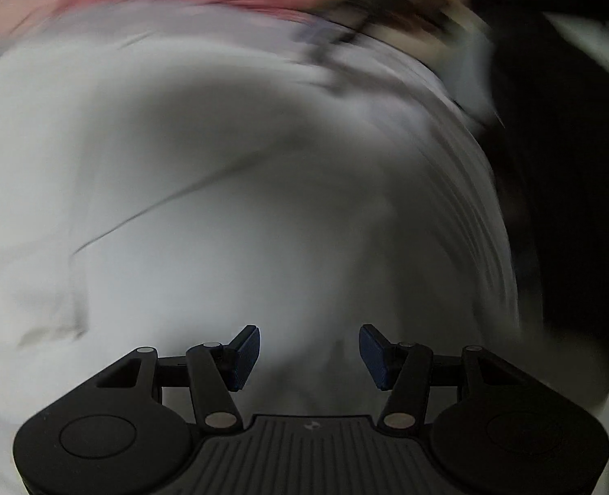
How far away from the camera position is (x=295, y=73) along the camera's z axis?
0.362m

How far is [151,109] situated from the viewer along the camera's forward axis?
238 mm

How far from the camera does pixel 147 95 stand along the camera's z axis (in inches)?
9.75

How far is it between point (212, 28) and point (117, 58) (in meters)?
0.196

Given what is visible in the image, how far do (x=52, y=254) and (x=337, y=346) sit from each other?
0.629ft

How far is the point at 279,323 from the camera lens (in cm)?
17.6

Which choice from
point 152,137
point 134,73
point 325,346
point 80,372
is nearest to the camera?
point 80,372

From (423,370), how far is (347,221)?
0.168m

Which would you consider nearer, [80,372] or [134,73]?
[80,372]

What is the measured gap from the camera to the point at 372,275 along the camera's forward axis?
215mm

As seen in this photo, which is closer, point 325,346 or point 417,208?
point 325,346

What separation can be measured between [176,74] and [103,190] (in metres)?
0.190

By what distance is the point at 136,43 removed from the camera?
30.9 centimetres

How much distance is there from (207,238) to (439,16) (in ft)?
1.288

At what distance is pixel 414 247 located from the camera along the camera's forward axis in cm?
24.8

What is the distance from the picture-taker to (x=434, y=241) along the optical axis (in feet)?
0.864

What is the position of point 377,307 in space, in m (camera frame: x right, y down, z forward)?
(0.051, 0.041, 0.202)

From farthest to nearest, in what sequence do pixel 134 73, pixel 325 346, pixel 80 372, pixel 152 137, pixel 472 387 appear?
pixel 134 73
pixel 152 137
pixel 325 346
pixel 80 372
pixel 472 387

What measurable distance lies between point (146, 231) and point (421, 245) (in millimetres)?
219

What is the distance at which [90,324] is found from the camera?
13.3 cm

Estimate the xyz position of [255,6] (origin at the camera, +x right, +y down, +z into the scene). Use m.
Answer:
(-0.109, -0.527, 0.498)

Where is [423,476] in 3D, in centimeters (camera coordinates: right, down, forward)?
(2.1, 4.0, 3.8)

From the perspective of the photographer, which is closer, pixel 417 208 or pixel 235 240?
pixel 235 240
